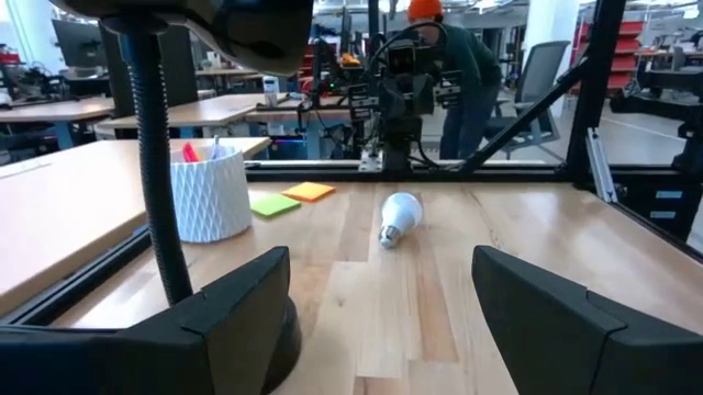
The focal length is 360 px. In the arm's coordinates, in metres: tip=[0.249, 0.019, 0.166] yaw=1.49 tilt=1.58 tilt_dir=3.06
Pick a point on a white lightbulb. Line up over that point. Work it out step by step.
White lightbulb: pixel (401, 212)
Going straight down, the gripper lands: below the image
Error right in the image ≈ 0.049 m
Error up in the image ≈ 0.373 m
Image right, in the arm's axes = (cos(yaw), sin(yaw)) = (cos(1.49), sin(1.49)) = (0.081, 0.997)
Image up, in the arm's axes = (-sin(yaw), cos(yaw)) = (-0.997, 0.081)
Move = error right × image right + error up × image up = 0.049 × (0.081, 0.997) + 0.373 × (-0.997, 0.081) = (-0.368, 0.079) m
Target = tip + move = (0.249, 0.019) + (-0.368, 0.079) = (-0.119, 0.098) m
Length of the move = √((-0.368)² + 0.079²) = 0.376 m
Lined up before moving (within 0.02 m)? 0.376 ≥ 0.02, so no
